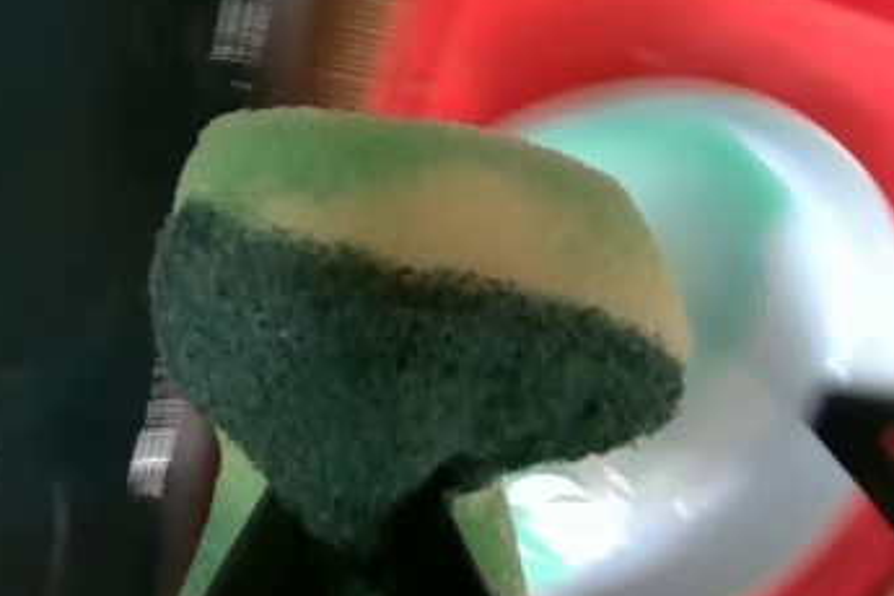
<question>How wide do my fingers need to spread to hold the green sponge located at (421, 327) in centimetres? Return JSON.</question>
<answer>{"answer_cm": 5.1}</answer>
